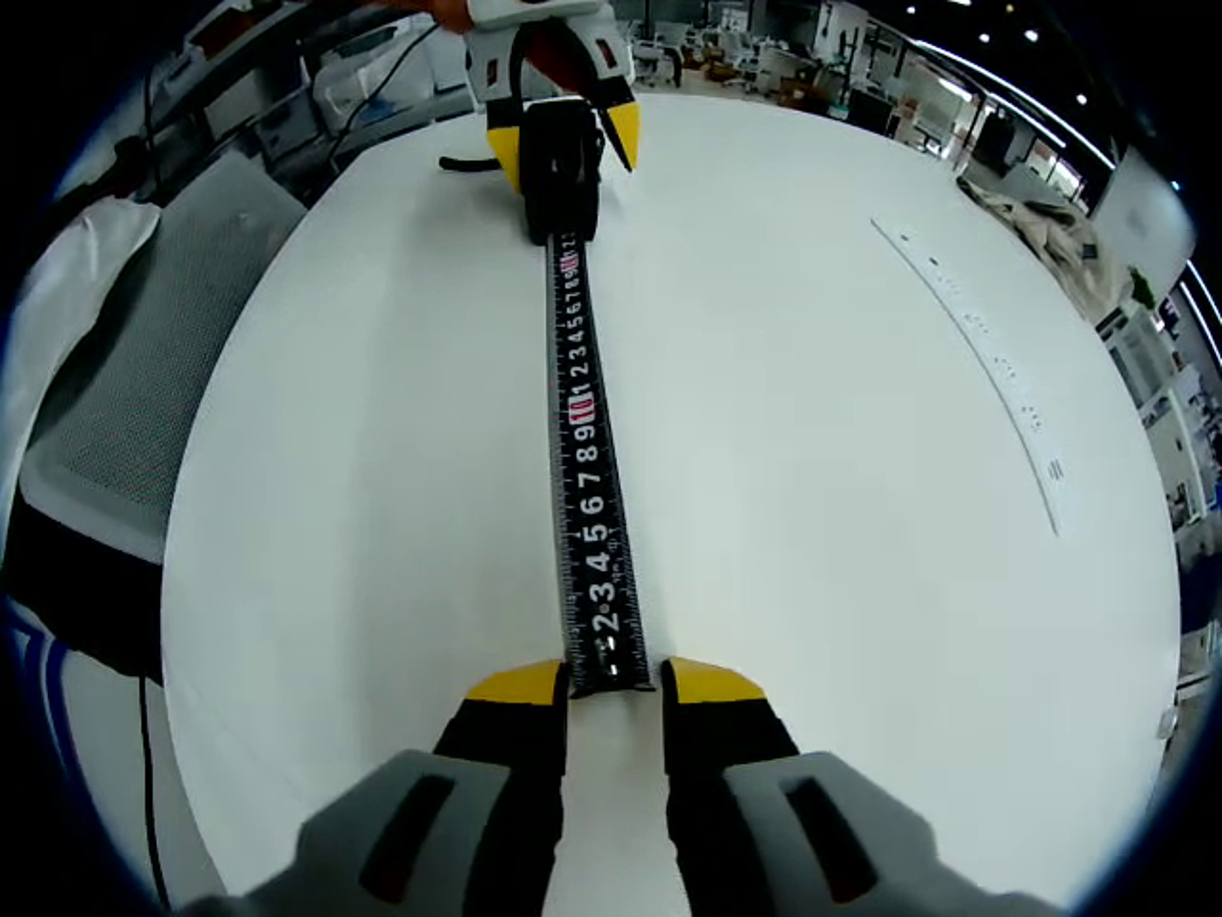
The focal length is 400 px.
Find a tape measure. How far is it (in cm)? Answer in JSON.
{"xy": [604, 639], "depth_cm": 11.6}
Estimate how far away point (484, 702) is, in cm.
7.8
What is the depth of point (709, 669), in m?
0.097
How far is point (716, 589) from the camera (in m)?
0.138
